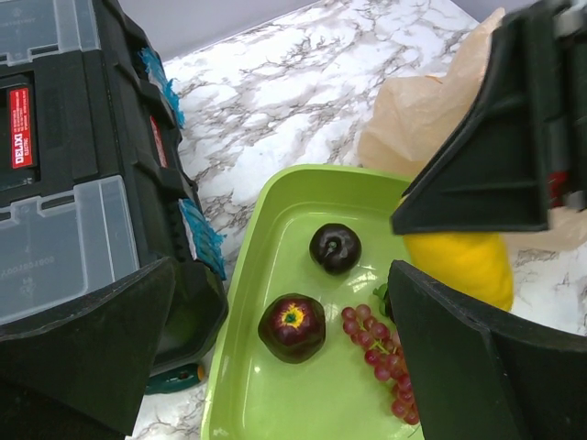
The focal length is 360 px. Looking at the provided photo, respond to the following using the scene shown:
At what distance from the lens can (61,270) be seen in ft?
0.803

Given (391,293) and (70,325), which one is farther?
(391,293)

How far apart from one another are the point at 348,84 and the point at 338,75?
25 millimetres

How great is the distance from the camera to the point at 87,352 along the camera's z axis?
87 mm

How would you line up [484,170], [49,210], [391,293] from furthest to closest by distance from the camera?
[49,210] > [484,170] > [391,293]

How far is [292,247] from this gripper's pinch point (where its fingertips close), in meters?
0.327

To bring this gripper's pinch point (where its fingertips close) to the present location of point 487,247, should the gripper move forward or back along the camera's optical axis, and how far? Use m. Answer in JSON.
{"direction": "forward", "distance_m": 0.061}

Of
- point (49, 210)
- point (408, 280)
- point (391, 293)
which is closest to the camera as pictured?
point (408, 280)

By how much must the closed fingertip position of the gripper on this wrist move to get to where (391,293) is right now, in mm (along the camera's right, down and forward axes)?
(46, 10, -1)

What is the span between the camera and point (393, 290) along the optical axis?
0.145 meters

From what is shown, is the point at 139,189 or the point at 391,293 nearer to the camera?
the point at 391,293

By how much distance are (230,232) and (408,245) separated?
304mm

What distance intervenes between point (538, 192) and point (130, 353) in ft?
0.602

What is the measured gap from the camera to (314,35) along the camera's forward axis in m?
0.663

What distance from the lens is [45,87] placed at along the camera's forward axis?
1.034 ft

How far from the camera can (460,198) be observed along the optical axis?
0.624ft

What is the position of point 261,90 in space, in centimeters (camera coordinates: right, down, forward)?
(-5.7, -22.4, 59.9)

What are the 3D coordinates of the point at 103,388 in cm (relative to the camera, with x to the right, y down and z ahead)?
(-5.1, 4.4, 9.5)

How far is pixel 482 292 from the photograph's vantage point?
0.223 m

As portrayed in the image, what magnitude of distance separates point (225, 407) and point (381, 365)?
0.555ft

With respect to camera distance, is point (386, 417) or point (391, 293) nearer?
point (391, 293)

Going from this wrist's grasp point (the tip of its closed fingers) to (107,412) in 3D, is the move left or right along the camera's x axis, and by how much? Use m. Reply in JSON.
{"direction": "left", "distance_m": 0.045}

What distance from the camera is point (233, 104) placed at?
584mm

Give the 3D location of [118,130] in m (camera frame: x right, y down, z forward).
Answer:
(-0.150, -0.079, 0.301)

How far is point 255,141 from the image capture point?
1.817ft

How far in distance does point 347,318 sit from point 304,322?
0.277ft

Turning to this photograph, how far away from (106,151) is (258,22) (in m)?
0.506
